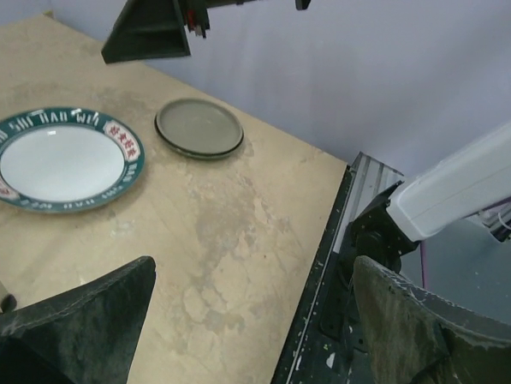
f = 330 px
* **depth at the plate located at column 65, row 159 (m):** 0.460
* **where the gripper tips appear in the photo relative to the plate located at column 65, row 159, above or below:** below
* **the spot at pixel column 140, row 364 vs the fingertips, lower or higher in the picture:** lower
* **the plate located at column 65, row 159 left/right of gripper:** left
